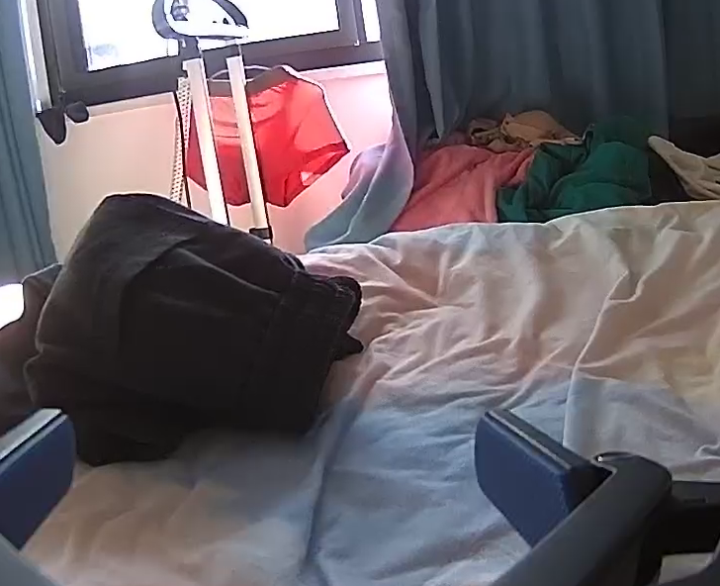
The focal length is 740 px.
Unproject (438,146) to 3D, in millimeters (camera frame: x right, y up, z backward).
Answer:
(187, 340, -1694)

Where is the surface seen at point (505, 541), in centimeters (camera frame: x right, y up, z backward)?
(8.1, -13.5, -38.1)

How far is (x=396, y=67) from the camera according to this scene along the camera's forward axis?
164.7cm

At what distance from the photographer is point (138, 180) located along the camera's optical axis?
6.463ft

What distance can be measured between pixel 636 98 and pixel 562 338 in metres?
1.436

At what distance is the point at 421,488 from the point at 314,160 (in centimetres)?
124.4

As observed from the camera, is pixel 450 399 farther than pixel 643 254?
No

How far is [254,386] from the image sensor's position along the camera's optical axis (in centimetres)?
52.4

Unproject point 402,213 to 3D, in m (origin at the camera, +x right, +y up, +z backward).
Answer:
(0.093, 0.174, -1.609)

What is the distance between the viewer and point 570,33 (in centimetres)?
180.8

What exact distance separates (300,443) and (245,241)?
17.8cm

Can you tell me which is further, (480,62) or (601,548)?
(480,62)

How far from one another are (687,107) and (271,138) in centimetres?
113.9

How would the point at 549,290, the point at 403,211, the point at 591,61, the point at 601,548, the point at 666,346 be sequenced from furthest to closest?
the point at 591,61 → the point at 403,211 → the point at 549,290 → the point at 666,346 → the point at 601,548

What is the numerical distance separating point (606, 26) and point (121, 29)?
1394 mm

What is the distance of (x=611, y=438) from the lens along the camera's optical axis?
0.455m

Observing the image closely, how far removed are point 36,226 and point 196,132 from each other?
29.28 inches

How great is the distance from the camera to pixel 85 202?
197.9 centimetres

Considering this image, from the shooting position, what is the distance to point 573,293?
0.706 metres

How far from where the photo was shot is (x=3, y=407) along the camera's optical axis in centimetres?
54.0

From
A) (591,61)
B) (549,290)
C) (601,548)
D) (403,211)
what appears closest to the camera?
(601,548)

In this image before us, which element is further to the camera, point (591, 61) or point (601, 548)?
point (591, 61)

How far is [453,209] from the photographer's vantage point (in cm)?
156.9
